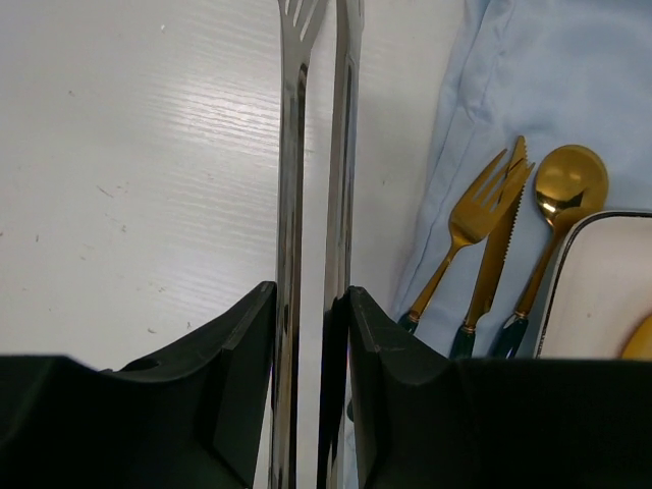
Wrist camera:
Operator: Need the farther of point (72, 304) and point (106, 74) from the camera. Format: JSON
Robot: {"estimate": "point (72, 304)"}
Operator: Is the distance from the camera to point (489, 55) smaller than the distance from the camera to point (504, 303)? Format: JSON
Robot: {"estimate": true}
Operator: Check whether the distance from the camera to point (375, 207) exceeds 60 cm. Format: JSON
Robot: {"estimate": false}
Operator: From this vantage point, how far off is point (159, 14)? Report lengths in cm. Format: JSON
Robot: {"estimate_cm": 21.2}
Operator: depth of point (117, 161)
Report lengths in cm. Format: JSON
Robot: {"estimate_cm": 23.3}
